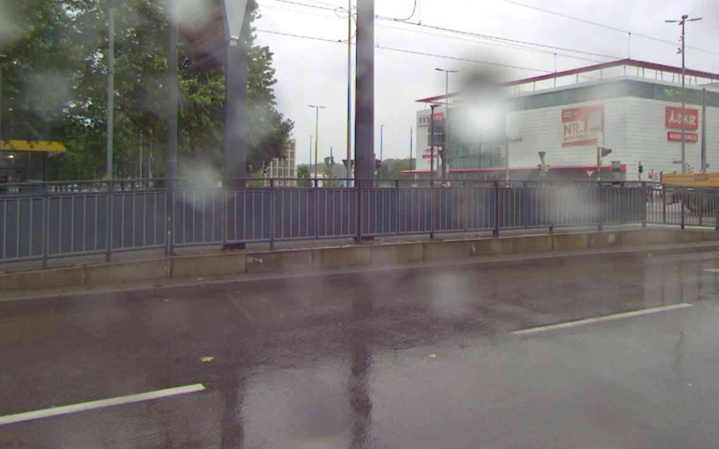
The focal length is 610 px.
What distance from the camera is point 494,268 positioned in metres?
10.1

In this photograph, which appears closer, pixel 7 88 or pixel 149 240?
pixel 149 240

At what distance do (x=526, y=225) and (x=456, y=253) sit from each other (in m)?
2.45

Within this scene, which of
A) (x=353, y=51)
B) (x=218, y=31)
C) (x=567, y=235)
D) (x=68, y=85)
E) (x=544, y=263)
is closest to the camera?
(x=218, y=31)

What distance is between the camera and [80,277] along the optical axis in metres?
7.10

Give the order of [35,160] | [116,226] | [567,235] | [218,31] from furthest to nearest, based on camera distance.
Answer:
[35,160]
[567,235]
[218,31]
[116,226]

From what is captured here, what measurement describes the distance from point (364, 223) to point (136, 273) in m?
3.43

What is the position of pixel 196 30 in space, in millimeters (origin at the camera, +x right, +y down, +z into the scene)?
(-2480, -2818, 9029)

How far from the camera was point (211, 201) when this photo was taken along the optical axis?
26.6 ft

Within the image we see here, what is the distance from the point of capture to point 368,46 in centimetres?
958

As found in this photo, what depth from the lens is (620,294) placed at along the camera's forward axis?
41.9 feet

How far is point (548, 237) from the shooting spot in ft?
37.4

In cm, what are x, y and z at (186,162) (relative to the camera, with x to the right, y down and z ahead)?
(-1059, -365, 3696)

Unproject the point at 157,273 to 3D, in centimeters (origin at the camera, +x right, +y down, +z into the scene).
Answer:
(-250, 58, 761)

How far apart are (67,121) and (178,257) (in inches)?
1273

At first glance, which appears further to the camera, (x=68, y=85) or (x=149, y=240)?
(x=68, y=85)

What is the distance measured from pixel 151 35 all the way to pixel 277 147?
17804 millimetres

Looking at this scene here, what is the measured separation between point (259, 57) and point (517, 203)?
30415mm

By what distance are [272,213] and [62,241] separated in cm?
271

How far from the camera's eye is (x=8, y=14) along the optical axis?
2791cm

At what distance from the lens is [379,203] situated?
9.54 m

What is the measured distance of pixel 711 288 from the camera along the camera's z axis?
14.5m

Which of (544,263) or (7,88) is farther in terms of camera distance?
(7,88)
